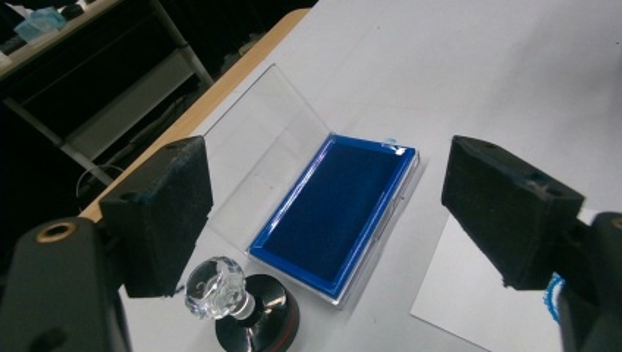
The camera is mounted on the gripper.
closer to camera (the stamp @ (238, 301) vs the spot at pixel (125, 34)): stamp @ (238, 301)
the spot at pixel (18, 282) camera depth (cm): 5.3
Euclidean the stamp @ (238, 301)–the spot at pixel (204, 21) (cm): 209.9
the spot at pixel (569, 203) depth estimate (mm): 67
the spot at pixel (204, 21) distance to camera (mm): 1914
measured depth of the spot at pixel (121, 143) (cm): 171.4
